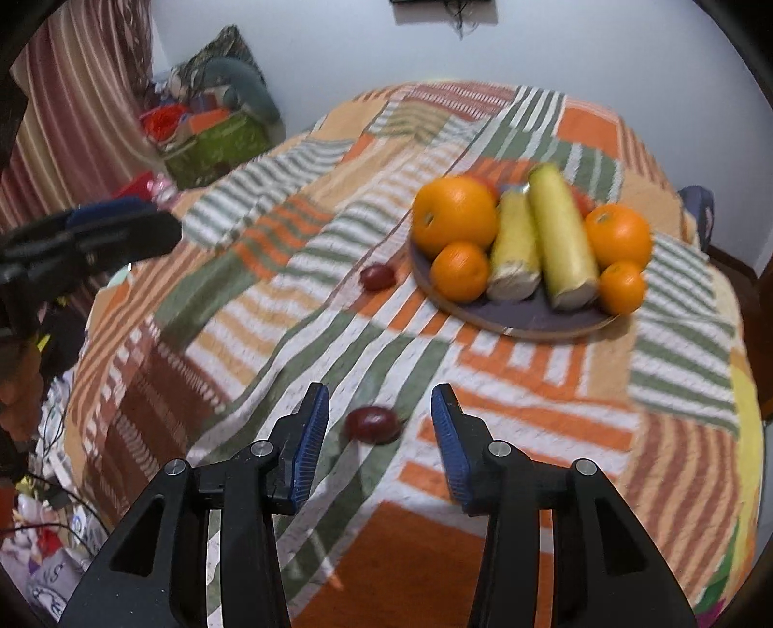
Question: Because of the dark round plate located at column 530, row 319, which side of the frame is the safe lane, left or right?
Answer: left

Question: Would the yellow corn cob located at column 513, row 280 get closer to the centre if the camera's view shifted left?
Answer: no

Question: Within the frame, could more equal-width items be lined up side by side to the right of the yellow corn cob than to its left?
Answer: no

